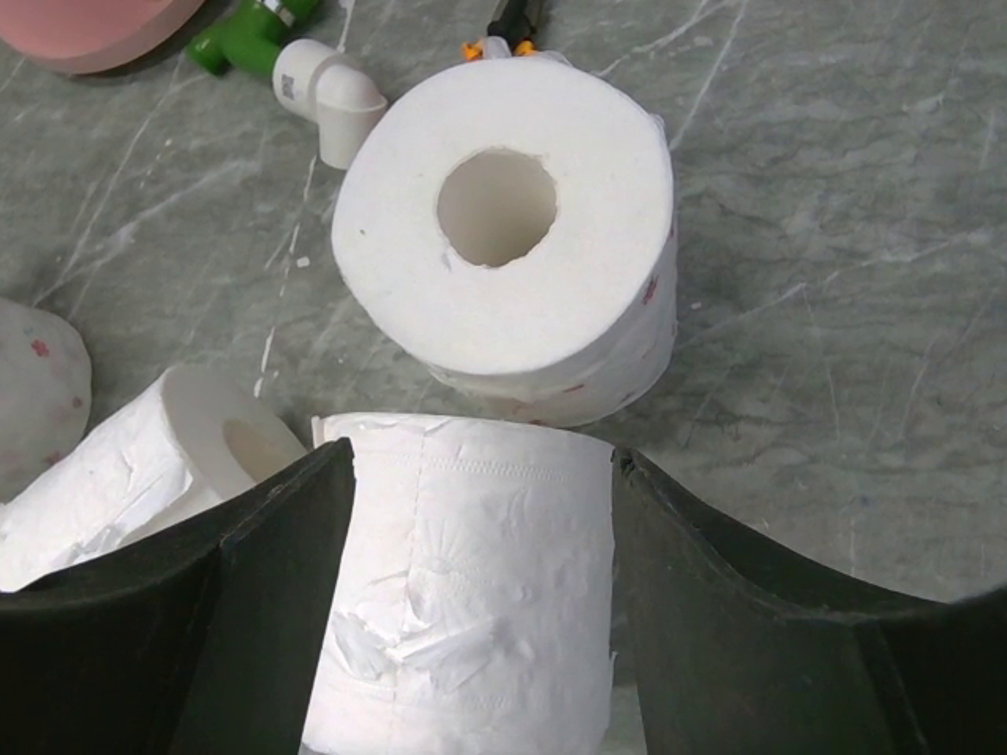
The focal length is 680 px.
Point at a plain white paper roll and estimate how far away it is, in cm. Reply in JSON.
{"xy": [507, 228], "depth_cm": 24.1}
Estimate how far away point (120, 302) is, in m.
0.386
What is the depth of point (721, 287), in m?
0.307
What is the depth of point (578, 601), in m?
0.214
